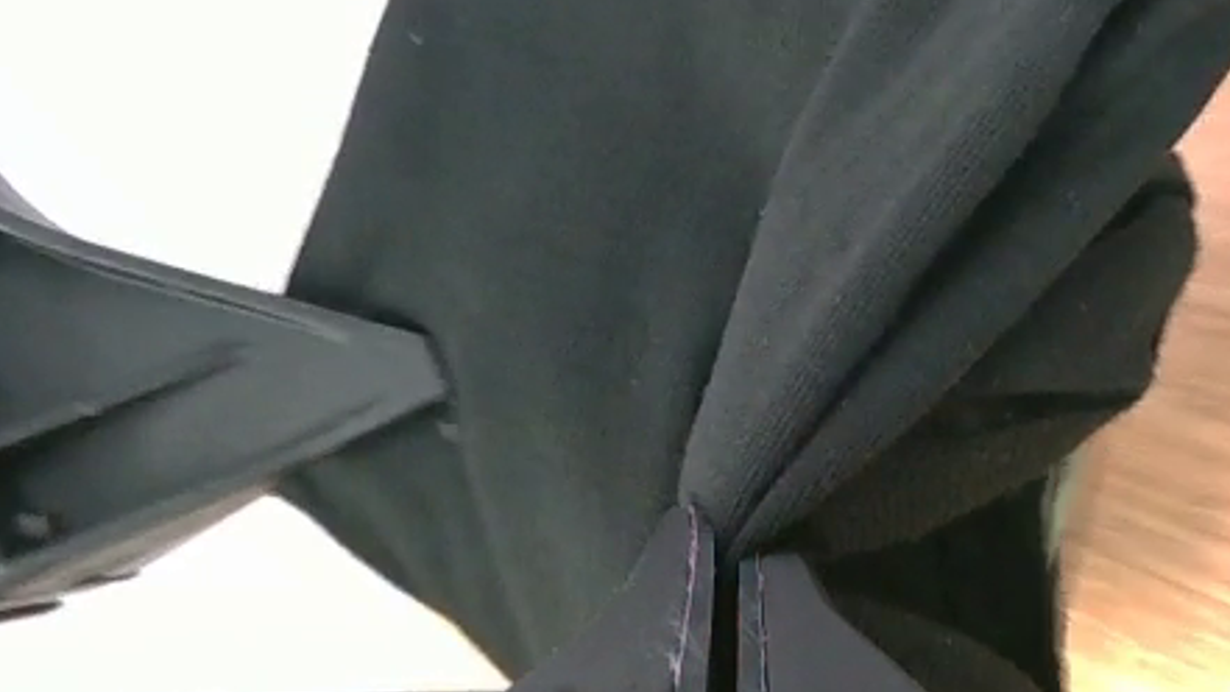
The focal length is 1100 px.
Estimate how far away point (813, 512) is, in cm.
12.7
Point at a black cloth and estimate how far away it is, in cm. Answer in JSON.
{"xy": [695, 32], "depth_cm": 18.5}
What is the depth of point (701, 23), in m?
0.184
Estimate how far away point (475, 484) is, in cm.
19.8
